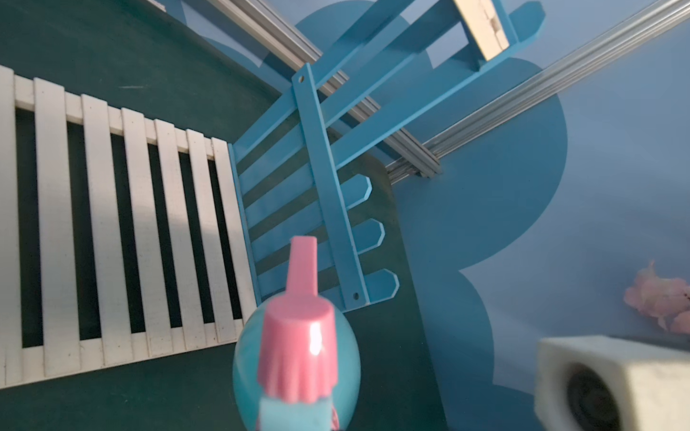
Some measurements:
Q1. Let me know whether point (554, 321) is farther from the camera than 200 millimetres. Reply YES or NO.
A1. YES.

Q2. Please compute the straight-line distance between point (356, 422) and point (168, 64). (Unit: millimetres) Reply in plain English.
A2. I get 447 millimetres.

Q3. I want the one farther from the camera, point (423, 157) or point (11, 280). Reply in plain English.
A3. I'd go with point (423, 157).

